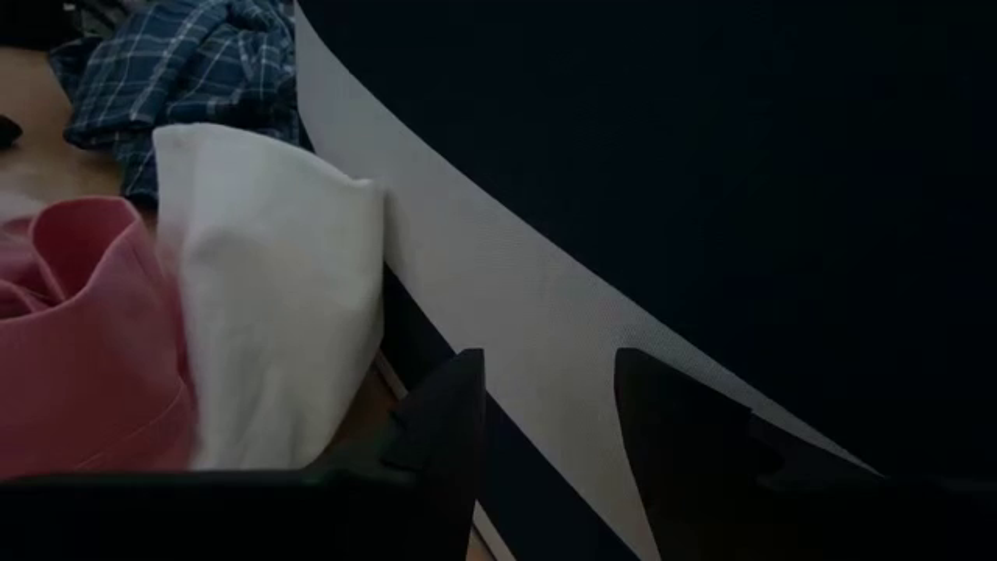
Straight-line range from the fingertips to the cloth seen at (x=271, y=246): 10.8 cm.
